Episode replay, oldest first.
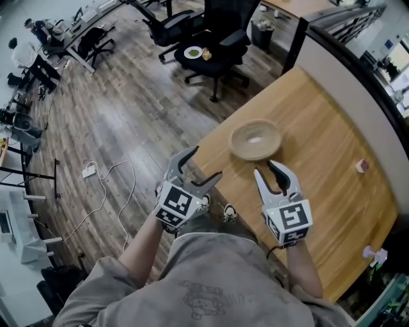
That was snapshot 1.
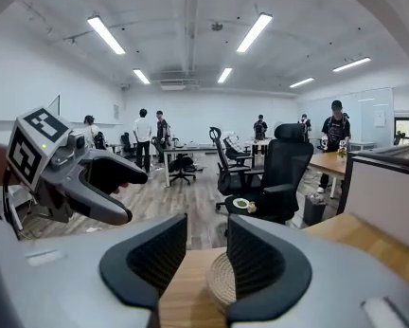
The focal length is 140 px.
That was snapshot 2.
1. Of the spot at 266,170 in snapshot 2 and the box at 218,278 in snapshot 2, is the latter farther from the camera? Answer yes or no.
No
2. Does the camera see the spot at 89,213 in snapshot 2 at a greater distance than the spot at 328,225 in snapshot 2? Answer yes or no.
No
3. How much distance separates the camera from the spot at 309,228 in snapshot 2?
461 mm
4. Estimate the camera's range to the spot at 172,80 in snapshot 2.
4813 mm
